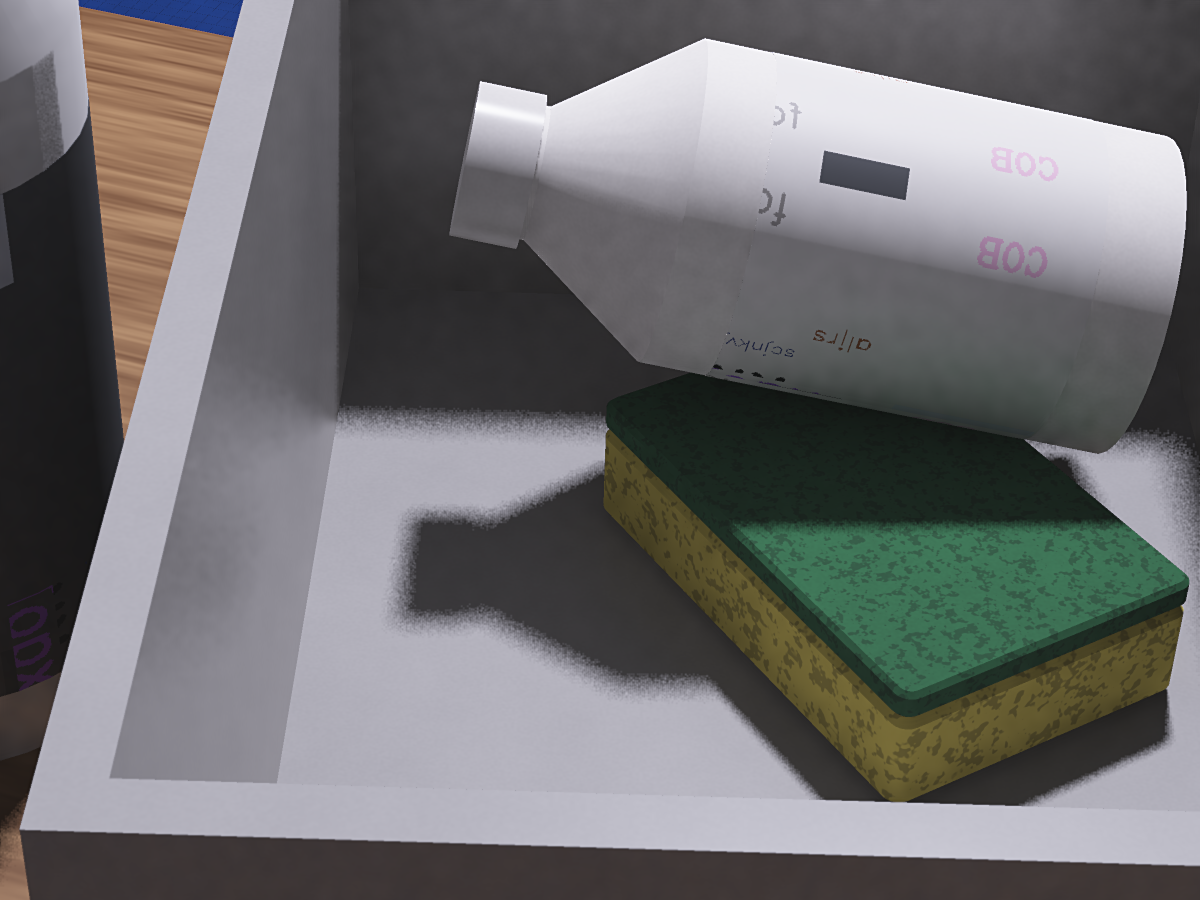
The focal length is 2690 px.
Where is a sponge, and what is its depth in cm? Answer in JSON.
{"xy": [894, 572], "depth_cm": 49.0}
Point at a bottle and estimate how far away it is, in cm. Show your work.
Location: (847, 236)
Endpoints: (463, 157), (1173, 303)
Size in pixels = √((1173 − 463)² + (303 − 157)²) = 725 px
Real size ≈ 13.4 cm
Depth = focal length × real size / size in pixels = 2690 × 13.4 / 725 = 49.7 cm
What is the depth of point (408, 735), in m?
0.493
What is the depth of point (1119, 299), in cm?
49.4
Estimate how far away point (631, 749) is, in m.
0.491
